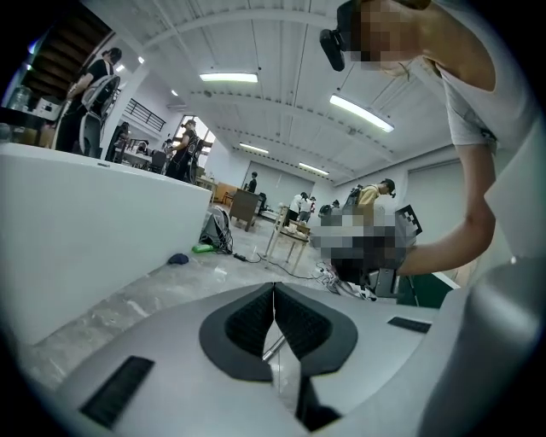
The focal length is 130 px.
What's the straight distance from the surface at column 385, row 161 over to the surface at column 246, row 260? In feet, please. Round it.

Somewhere around 14 ft.

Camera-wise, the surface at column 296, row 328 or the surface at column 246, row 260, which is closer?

The surface at column 296, row 328 is the nearer one.

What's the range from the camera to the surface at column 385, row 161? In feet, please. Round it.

9 ft or so.

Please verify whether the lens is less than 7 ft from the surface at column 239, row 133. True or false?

False.

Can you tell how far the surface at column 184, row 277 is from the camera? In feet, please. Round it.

Maybe 2 ft.

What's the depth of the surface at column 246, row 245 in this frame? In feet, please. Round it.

6 ft or so.

